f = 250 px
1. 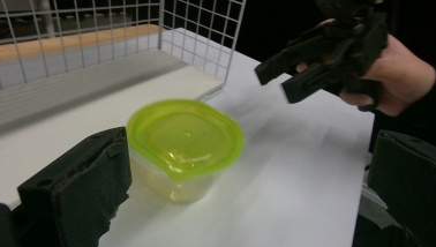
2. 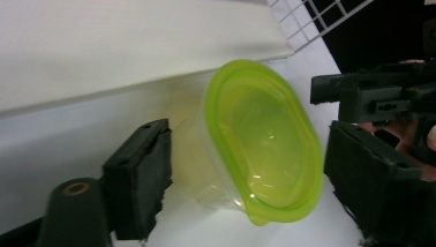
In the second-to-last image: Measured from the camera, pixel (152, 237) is 209 mm away.
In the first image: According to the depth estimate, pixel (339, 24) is 257 mm from the camera.
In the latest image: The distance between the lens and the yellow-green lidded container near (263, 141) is 156 mm.
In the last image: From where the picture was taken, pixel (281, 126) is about 171 mm away.
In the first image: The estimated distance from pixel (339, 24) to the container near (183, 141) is 199 mm.
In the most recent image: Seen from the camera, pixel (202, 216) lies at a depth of 173 mm.
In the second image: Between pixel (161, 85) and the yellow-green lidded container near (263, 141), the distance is 90 mm.
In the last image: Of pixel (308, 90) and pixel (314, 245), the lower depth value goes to pixel (314, 245).
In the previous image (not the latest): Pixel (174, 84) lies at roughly 387 mm from the camera.
